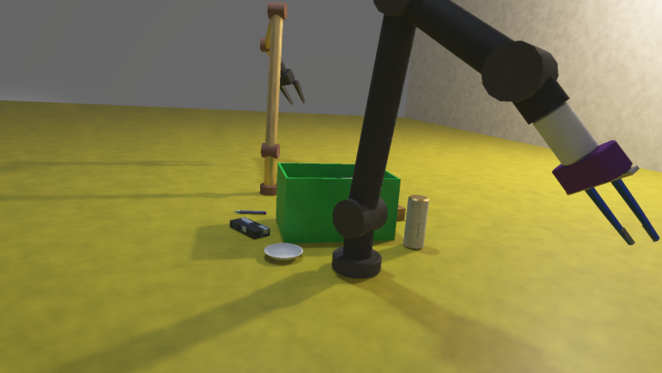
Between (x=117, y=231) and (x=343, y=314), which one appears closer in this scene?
(x=343, y=314)

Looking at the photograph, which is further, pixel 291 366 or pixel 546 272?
pixel 546 272

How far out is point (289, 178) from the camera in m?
1.03

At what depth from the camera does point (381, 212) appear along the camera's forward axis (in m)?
0.91

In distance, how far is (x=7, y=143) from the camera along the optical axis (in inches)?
86.19

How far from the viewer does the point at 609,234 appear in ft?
4.29

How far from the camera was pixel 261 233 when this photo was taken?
1095mm

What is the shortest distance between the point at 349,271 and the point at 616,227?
0.49 meters

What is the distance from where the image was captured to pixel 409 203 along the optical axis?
106.6 cm

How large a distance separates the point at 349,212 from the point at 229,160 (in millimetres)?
1355

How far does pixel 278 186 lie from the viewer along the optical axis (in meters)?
1.20

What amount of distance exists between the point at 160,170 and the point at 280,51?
761 millimetres

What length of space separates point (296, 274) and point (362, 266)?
14.2 centimetres

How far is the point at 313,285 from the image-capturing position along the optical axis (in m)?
0.86

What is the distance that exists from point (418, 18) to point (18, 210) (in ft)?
3.90

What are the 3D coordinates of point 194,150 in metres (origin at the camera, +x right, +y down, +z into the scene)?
(-0.749, -0.197, 2.314)

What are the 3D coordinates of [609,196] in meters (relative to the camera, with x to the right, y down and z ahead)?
(1.211, 0.043, 1.829)

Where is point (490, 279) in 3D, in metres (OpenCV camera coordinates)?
(0.354, 0.206, 0.937)

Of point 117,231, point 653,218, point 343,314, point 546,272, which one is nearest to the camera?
point 343,314

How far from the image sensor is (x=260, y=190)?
1.51 meters

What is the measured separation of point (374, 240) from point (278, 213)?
28.3cm

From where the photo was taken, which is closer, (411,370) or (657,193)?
(411,370)

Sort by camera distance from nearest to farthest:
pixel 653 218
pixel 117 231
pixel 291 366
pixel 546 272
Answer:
pixel 291 366
pixel 546 272
pixel 117 231
pixel 653 218
